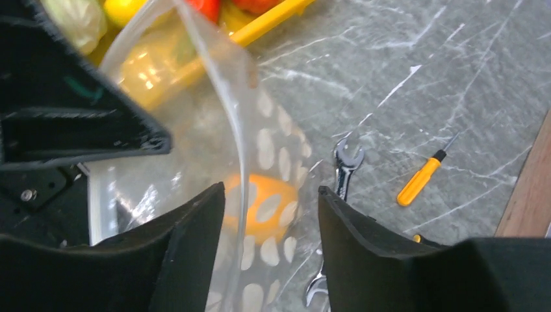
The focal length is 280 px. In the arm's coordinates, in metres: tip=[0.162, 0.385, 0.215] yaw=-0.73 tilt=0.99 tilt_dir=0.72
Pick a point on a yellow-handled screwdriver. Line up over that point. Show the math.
Yellow-handled screwdriver: pixel (418, 182)
Spot straight below the gripper: (248, 188)
Error right in the image ≈ 0.228 m
Error up in the image ≈ 0.008 m
Image right, in the arm's axes = (cos(yaw), sin(yaw)) = (cos(-0.73), sin(-0.73)) = (0.745, -0.667)
Image up, in the arm's axes = (-sin(yaw), cos(yaw)) = (0.667, 0.745)
Move = error right * image right + error up * image up = 0.228 * (0.745, -0.667) + 0.008 * (0.667, 0.745) = (0.175, -0.146) m
Goal = tip + move = (0.162, 0.385) + (0.175, -0.146) = (0.337, 0.239) m
Length of the move = sqrt(0.175^2 + (-0.146)^2) = 0.228 m
Lined up before the move (within 0.02 m)? 0.228 >= 0.02, so no
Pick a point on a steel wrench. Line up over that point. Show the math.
Steel wrench: pixel (347, 164)
Spot straight below the gripper: (248, 188)
Error right in the image ≈ 0.130 m
Error up in the image ≈ 0.032 m
Image right, in the arm's axes = (cos(yaw), sin(yaw)) = (cos(-0.73), sin(-0.73)) = (0.745, -0.667)
Image up, in the arm's axes = (-sin(yaw), cos(yaw)) = (0.667, 0.745)
Move = error right * image right + error up * image up = 0.130 * (0.745, -0.667) + 0.032 * (0.667, 0.745) = (0.118, -0.063) m
Goal = tip + move = (0.162, 0.385) + (0.118, -0.063) = (0.280, 0.322) m
Length of the move = sqrt(0.118^2 + (-0.063)^2) = 0.134 m
Lined up before the move (within 0.02 m)? 0.134 >= 0.02, so no
